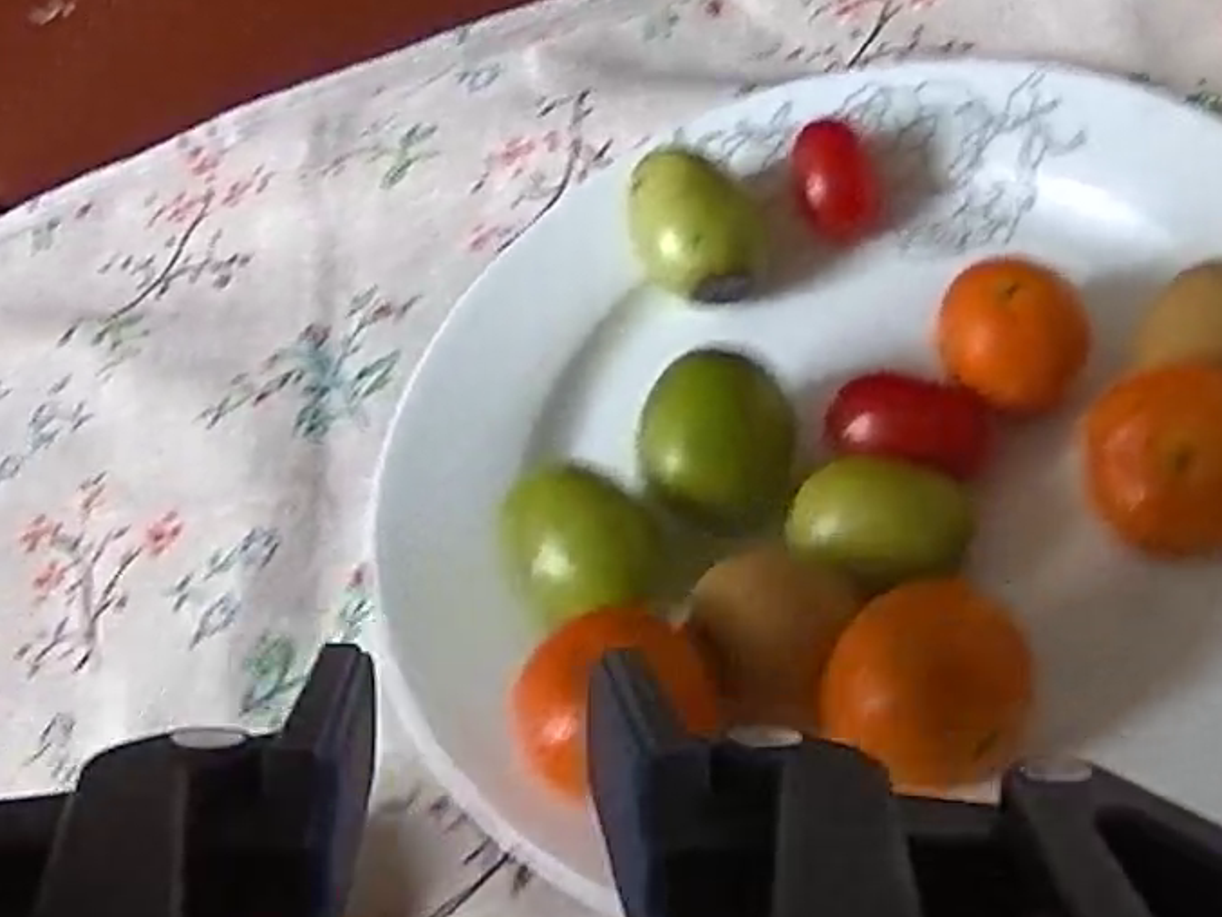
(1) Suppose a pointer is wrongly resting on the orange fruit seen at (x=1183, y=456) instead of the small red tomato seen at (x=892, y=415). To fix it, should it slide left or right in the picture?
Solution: Left
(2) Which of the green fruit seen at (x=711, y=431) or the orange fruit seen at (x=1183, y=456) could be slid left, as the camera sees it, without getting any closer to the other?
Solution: The green fruit
